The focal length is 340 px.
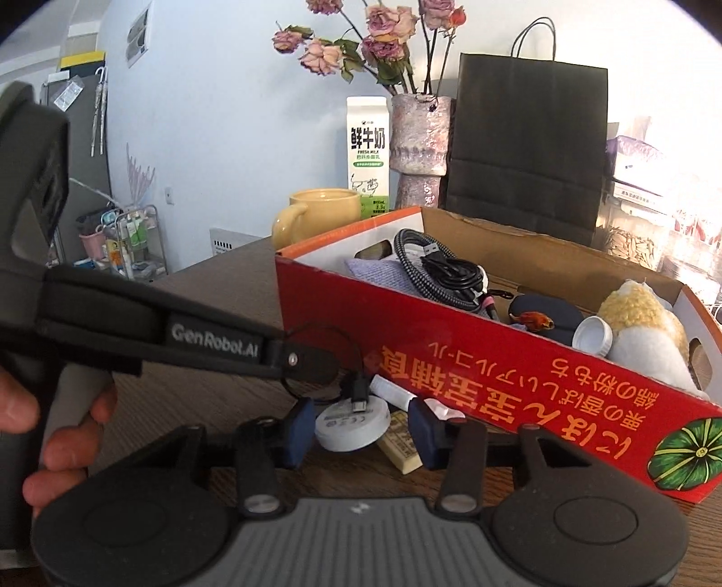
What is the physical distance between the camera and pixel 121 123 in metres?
1.406

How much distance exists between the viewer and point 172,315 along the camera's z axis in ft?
0.249

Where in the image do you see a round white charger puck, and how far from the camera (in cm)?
(352, 427), 15.2 cm

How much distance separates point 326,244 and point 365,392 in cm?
12.9

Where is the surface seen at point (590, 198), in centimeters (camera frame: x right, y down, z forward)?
(33.6, -18.8, 38.5)

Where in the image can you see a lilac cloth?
(384, 275)

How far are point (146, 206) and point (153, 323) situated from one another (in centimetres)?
180.5

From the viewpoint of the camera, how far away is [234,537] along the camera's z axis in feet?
0.148

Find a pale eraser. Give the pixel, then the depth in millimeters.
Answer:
(400, 445), 158 millimeters

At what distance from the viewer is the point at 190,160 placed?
110.7 cm

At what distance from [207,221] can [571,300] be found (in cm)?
126.9

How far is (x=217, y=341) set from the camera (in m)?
0.089

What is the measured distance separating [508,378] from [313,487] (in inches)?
4.32

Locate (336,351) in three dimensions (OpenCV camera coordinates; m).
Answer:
(-0.016, 0.017, 0.220)

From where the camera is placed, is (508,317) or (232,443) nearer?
(232,443)

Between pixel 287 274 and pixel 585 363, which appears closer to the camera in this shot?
pixel 585 363

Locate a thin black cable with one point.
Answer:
[359,390]

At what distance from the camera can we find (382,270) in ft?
0.763

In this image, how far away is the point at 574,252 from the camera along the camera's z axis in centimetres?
29.3

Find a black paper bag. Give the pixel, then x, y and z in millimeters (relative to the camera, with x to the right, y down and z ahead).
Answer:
(528, 140), at (255, -283, 409)

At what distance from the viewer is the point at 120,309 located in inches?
2.52

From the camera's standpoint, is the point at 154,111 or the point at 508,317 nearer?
the point at 508,317

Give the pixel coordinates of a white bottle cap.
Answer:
(594, 336)
